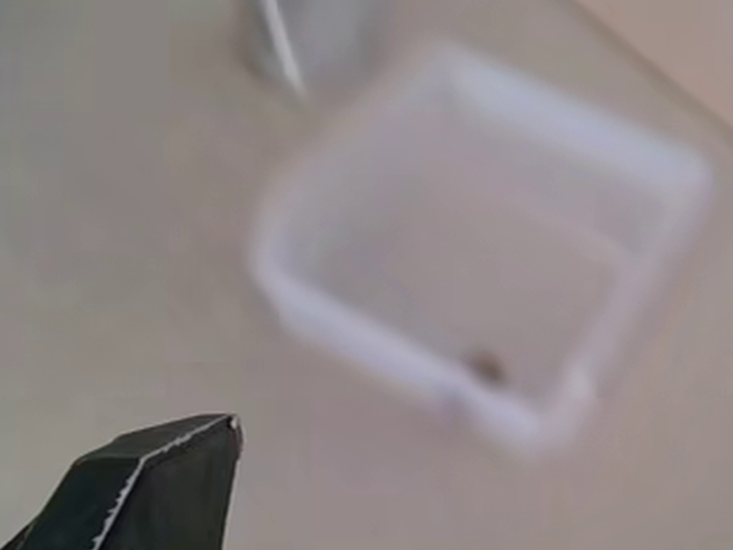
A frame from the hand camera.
What's the depth to pixel (231, 103)?
Answer:
35.0 centimetres.
What's the depth to pixel (564, 27)?
Answer:
40.6 centimetres.
What's the depth to pixel (280, 323)?
Answer:
27.3 centimetres.
